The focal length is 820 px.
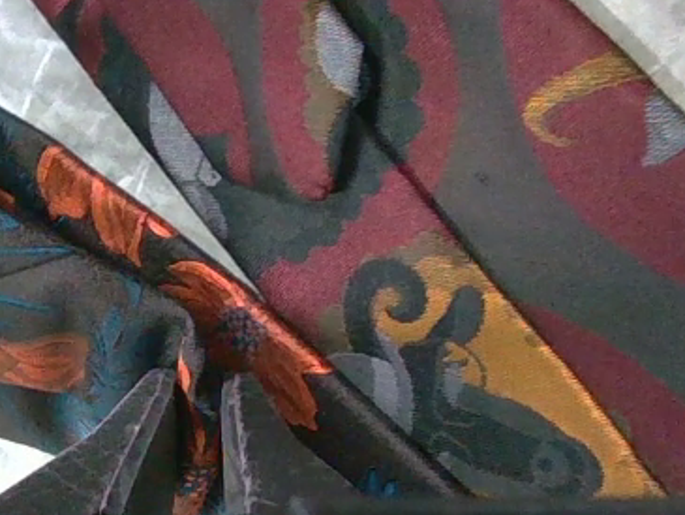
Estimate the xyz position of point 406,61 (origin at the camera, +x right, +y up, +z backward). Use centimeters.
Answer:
(0.9, 2.9, -12.5)

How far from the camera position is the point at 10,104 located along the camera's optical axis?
0.168m

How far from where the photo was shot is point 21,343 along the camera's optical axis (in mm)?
145

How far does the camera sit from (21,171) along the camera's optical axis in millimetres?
159

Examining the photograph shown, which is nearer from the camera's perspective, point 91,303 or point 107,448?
point 107,448

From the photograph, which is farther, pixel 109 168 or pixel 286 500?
pixel 109 168

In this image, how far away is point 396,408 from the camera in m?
0.135

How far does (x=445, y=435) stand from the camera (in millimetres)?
132

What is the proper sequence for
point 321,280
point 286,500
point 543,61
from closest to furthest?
point 286,500 → point 543,61 → point 321,280

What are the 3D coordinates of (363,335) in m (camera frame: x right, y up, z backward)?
(0.003, -0.013, -0.135)

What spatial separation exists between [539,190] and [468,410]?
35mm

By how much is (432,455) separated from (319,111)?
0.189 feet

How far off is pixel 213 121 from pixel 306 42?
0.069 feet

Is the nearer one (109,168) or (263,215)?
(263,215)

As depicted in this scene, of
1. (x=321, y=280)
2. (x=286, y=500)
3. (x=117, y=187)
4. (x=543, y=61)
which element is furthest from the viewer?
(x=117, y=187)

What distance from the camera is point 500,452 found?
12.8 centimetres

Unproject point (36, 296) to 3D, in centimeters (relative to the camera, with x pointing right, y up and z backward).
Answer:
(-5.6, -0.7, -14.2)

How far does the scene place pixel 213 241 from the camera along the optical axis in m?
0.150

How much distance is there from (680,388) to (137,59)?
0.330 ft

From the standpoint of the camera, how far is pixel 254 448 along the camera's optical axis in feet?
0.330

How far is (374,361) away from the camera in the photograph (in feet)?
0.442

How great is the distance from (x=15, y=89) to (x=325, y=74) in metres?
0.080
